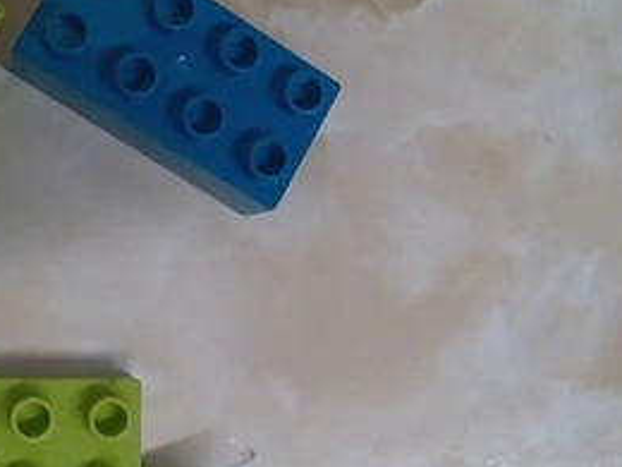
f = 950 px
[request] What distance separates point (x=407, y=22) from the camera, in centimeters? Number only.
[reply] 23.6
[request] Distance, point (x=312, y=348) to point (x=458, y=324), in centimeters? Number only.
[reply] 3.8
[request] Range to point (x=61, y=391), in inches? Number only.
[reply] 7.4
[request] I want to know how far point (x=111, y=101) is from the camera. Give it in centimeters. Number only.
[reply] 18.7
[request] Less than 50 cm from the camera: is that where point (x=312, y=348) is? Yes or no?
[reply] yes
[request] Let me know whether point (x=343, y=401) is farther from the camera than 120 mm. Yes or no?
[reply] yes
